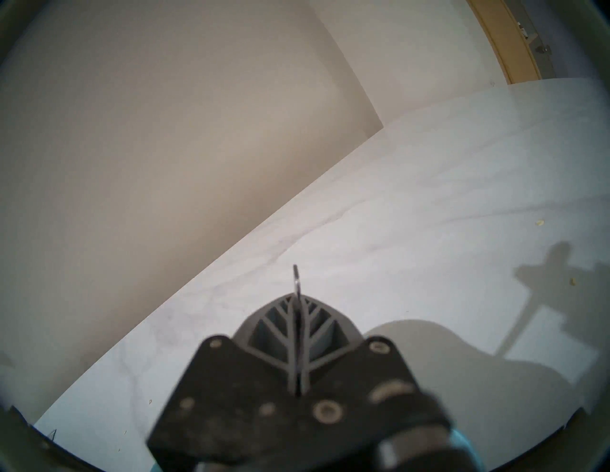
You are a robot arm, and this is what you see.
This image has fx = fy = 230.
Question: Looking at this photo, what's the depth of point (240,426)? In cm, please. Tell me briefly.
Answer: Estimated at 4.3 cm.

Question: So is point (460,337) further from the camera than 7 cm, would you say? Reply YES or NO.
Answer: YES

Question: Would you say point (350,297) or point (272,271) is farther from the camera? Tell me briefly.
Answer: point (272,271)

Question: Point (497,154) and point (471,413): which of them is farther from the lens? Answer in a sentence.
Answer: Point (497,154) is further away.

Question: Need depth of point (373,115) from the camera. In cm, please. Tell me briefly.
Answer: Somewhere near 101.8 cm.

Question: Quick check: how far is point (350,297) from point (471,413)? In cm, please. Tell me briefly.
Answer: Close to 16.1 cm.

